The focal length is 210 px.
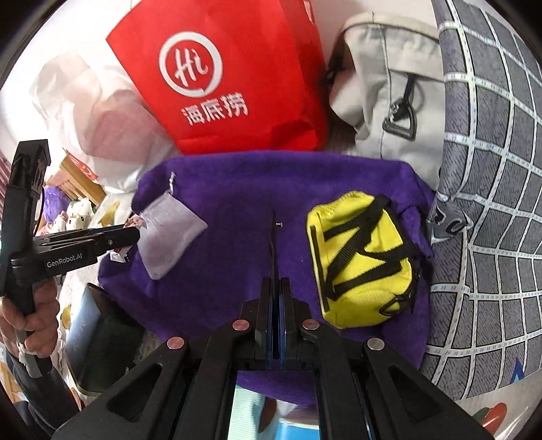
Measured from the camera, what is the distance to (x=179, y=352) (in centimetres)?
5.9

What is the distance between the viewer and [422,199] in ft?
0.470

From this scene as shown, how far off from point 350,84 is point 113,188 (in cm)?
45.2

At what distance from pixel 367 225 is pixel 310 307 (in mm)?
75

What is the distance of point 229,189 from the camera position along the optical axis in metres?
0.249

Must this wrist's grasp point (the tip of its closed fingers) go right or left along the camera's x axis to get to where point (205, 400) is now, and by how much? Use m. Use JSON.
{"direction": "left", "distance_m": 0.020}

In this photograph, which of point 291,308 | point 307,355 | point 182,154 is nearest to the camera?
point 307,355

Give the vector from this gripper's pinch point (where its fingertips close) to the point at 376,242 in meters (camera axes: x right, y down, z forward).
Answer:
(0.067, -0.028, 0.000)

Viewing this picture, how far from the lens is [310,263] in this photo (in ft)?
0.574

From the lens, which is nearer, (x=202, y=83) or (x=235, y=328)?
(x=235, y=328)

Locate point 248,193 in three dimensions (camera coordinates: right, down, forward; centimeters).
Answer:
(-3.1, -4.2, 23.6)

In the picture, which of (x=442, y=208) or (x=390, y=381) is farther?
(x=442, y=208)

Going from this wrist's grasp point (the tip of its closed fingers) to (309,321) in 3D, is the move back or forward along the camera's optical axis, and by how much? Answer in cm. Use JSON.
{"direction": "back", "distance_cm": 5.1}

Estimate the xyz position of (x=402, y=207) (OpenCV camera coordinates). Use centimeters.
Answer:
(10.3, -1.8, 14.6)

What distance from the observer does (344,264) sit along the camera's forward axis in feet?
0.466

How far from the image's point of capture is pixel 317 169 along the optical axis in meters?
0.204

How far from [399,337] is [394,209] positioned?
3.93 inches

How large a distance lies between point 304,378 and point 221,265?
0.422ft

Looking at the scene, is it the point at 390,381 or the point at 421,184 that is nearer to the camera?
the point at 390,381

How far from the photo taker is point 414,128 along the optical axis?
0.459 feet

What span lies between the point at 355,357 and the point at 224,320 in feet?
0.433

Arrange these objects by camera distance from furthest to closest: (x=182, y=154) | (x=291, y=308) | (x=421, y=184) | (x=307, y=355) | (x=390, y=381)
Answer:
1. (x=182, y=154)
2. (x=421, y=184)
3. (x=291, y=308)
4. (x=307, y=355)
5. (x=390, y=381)

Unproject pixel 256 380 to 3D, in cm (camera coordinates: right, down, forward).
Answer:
(-1.2, 9.7, 10.9)

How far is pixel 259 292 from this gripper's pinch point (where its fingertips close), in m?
0.050

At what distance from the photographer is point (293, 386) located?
0.104m

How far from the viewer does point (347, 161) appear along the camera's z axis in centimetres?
18.8

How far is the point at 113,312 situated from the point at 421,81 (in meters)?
0.357
